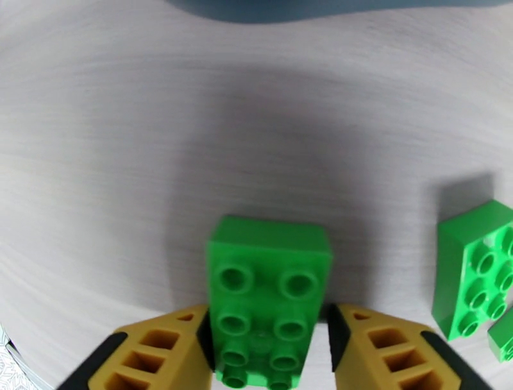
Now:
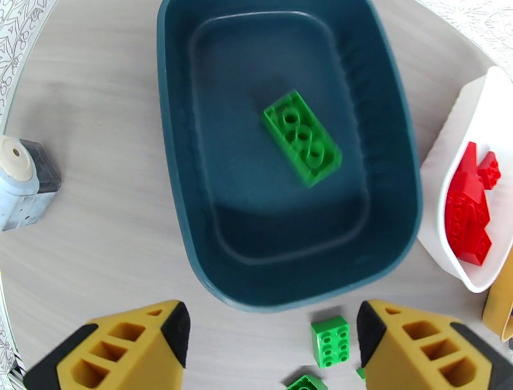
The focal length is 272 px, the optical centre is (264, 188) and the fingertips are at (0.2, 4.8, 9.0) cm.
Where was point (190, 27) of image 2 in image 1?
out of view
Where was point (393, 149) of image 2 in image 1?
out of view
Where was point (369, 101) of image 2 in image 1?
out of view
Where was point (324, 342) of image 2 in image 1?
[480, 269]
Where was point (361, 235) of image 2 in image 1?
out of view
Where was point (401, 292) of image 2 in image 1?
out of view
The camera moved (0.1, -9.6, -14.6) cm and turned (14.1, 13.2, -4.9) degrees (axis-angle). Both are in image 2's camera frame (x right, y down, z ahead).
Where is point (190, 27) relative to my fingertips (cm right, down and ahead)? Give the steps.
In image 1: out of view, so can't triangulate
Depth by eye ≈ 18.9 cm
Right of the camera ≈ -6.2 cm
Down from the camera ≈ -13.4 cm
Offset = (right, down, depth) − fingertips = (-6.2, -13.4, 18.9) − (0.2, 4.8, 9.0) = (-6.4, -18.2, 9.9) cm
Between the fingers? no
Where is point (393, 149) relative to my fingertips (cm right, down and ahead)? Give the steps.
In image 1: out of view, so can't triangulate
Depth by eye ≈ 18.7 cm
Right of the camera ≈ 9.8 cm
Down from the camera ≈ -3.0 cm
Offset = (right, down, depth) − fingertips = (9.8, -3.0, 18.7) − (0.2, 4.8, 9.0) = (9.6, -7.8, 9.7) cm
Between the fingers? no
